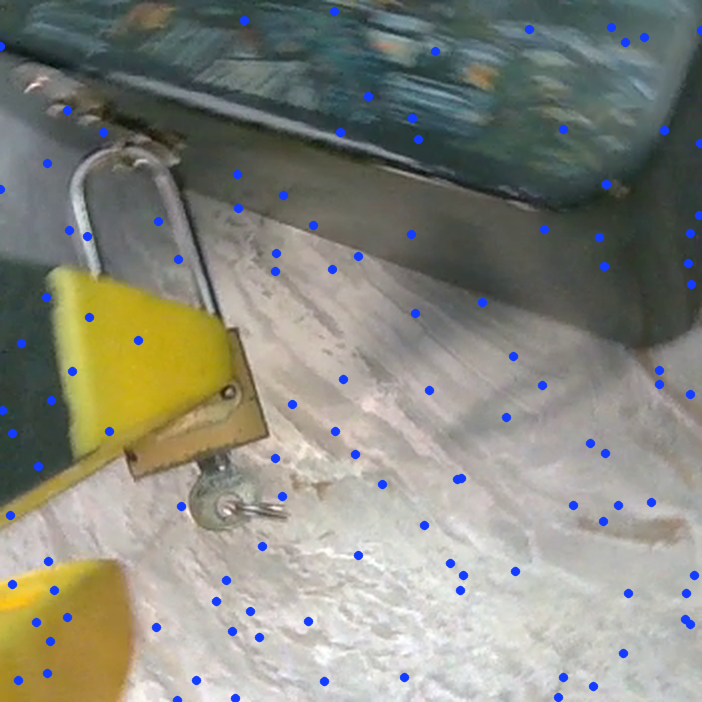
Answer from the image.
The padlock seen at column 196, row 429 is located 9 cm from the end effector's fingertips.
